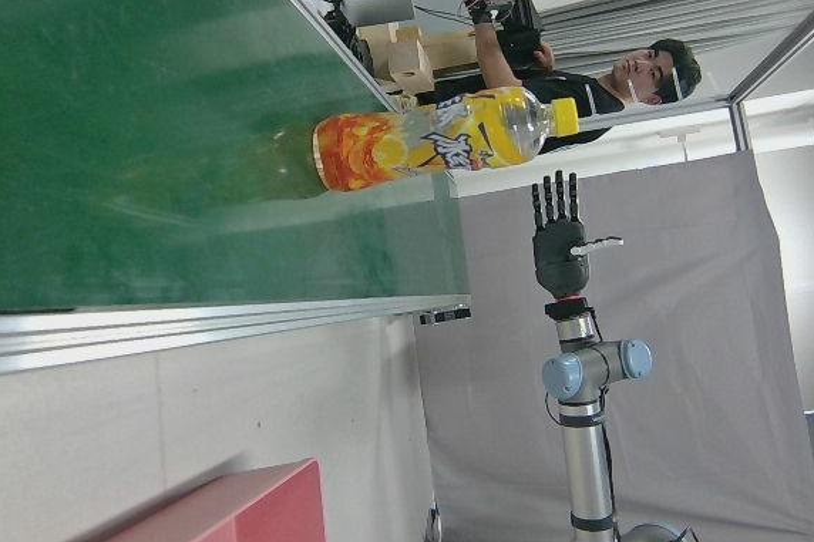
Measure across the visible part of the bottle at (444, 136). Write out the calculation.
Real size: about 21.8 cm
Edge pixels: (315, 158), (576, 114)
Apparent size = sqrt((576 - 315)^2 + (158 - 114)^2) = 265 px
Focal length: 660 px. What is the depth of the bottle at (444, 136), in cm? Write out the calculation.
Depth = focal length * real size / apparent size = 660 * 21.8 / 265 = 54.3 cm
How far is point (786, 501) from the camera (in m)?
1.535
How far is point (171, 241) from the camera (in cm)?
30.7
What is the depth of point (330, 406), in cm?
106.4
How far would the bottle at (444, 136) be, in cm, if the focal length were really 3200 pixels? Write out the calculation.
Depth = focal length * real size / apparent size = 3200 * 21.8 / 265 = 263.2 cm
